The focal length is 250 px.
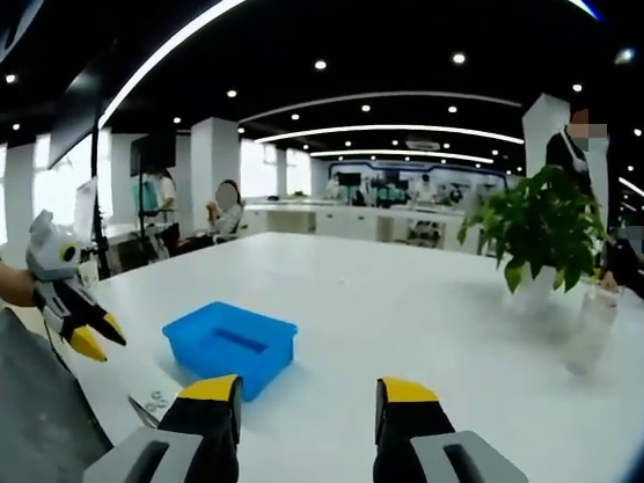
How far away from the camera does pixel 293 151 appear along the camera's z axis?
548.2cm

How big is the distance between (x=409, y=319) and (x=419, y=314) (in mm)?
34

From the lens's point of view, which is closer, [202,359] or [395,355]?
[202,359]

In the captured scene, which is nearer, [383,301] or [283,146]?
[383,301]

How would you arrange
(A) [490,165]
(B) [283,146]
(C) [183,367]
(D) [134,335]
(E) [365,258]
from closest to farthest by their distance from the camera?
1. (C) [183,367]
2. (D) [134,335]
3. (E) [365,258]
4. (A) [490,165]
5. (B) [283,146]

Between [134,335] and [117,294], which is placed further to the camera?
[117,294]

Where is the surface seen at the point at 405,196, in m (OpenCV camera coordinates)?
(1.850, -1.011, 5.106)

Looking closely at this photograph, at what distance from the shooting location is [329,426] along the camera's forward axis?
20.5 cm

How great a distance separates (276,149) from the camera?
554.3 cm

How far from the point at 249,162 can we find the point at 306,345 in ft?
18.22

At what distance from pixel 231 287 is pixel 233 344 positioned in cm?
25.9

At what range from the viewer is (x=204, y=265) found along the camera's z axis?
754 millimetres

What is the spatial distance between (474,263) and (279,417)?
2.981ft

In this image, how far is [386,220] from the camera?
327.8 cm

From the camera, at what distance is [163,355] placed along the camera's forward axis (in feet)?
0.96

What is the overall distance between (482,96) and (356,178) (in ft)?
10.73

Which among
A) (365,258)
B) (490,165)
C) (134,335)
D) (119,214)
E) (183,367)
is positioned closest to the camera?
(183,367)

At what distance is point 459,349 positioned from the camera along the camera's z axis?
1.091ft

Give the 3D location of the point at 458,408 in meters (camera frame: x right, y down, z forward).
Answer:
(0.172, 0.197, 0.212)

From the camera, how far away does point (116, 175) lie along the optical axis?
2978mm

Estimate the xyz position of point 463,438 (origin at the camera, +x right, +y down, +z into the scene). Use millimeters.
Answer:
(43, 55, 44)

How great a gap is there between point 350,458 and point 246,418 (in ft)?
0.40

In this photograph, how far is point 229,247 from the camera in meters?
1.02
